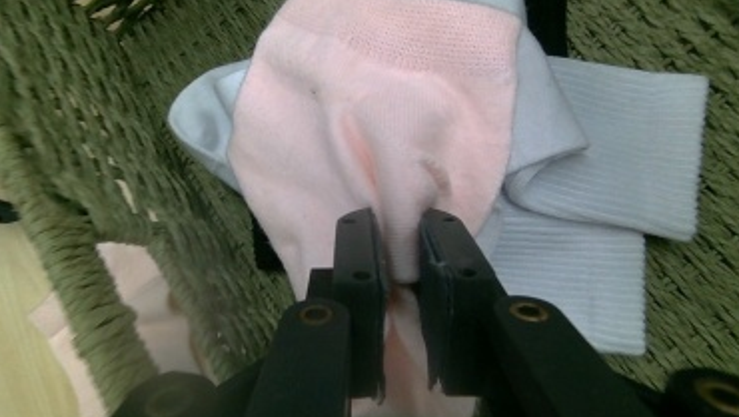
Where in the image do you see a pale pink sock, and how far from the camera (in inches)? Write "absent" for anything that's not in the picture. <374, 130>, 4.5 inches
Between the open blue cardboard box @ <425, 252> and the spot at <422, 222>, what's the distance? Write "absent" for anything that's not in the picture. absent
